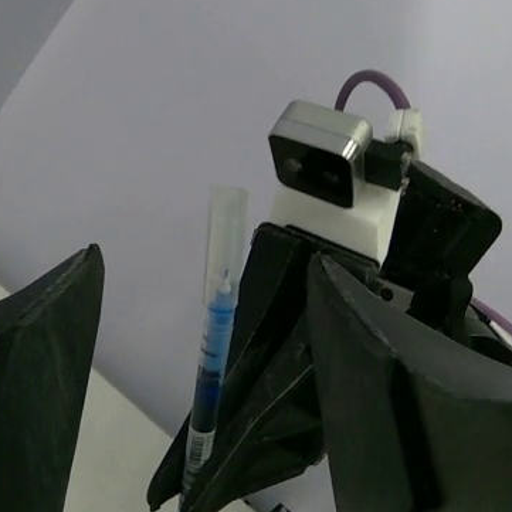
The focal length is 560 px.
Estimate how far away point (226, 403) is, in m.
0.222
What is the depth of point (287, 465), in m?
0.242
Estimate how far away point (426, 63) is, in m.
0.713
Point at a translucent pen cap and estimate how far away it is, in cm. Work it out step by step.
Location: (224, 261)
Edges: (208, 244), (245, 246)
Size in pixels = sqrt((245 - 208)**2 + (246 - 244)**2) = 37 px
Physical size ~ 1.2 cm
Depth = focal length * physical size / size in pixels = 560 * 1.2 / 37 = 18.2 cm
